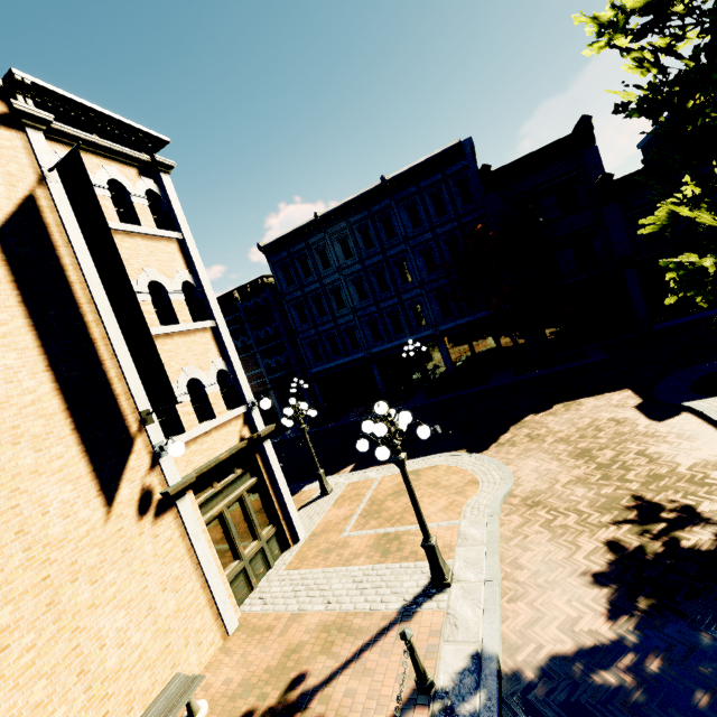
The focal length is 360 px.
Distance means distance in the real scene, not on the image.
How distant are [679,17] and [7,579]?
15.0 m

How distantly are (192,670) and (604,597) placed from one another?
7386 mm

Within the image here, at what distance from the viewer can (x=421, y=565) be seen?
24.8ft

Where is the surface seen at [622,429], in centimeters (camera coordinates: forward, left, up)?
(1041, -766, -206)

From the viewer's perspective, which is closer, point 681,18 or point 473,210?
point 681,18

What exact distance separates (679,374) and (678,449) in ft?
18.5

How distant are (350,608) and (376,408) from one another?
407cm

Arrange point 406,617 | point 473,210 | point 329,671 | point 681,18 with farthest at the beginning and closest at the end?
point 473,210
point 681,18
point 406,617
point 329,671

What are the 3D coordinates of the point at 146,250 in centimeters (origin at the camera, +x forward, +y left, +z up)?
(869, 514, 262)

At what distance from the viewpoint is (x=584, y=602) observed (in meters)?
5.66

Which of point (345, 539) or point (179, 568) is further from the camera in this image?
point (345, 539)

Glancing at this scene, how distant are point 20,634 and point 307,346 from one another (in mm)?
22677

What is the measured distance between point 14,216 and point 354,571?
9.63 metres

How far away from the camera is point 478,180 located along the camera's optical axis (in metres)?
21.0

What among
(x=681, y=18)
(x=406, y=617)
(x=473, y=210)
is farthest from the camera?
(x=473, y=210)

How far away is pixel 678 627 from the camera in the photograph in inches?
190

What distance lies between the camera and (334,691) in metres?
5.53

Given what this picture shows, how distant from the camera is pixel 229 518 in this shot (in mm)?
8711

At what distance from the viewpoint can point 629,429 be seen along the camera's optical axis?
33.7 ft

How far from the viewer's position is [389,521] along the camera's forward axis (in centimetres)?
973

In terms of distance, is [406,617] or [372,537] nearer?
[406,617]

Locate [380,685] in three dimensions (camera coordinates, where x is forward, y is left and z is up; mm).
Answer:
(5383, -328, -4903)

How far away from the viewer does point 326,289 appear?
84.2 feet
